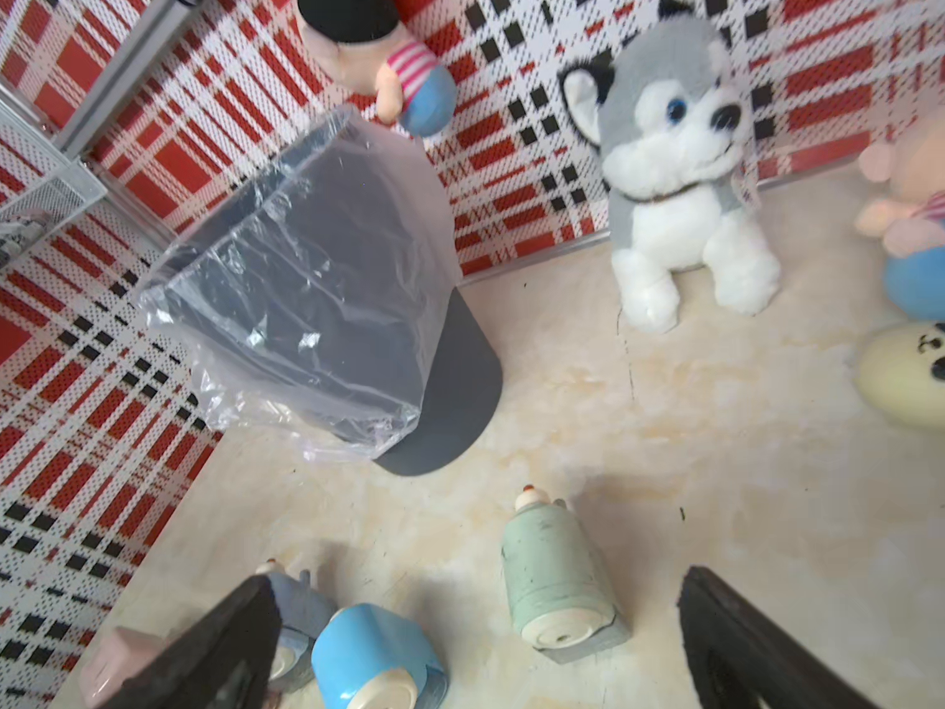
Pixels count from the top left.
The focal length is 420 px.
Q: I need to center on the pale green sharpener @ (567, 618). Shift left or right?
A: Right
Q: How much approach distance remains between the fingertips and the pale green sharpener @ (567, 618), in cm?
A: About 8.8 centimetres
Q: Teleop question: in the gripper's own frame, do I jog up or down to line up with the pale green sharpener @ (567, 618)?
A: Down
